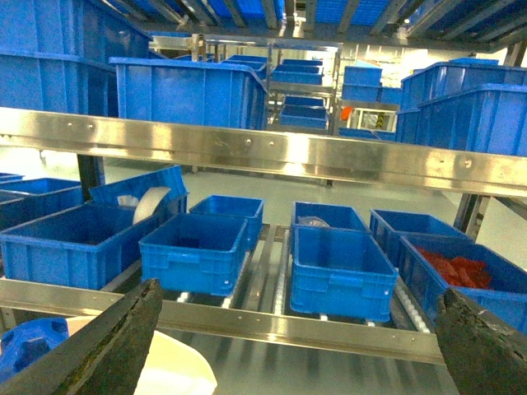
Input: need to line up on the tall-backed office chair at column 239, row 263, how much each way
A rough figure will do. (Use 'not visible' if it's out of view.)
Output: not visible
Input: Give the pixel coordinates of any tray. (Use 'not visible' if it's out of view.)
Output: column 174, row 371
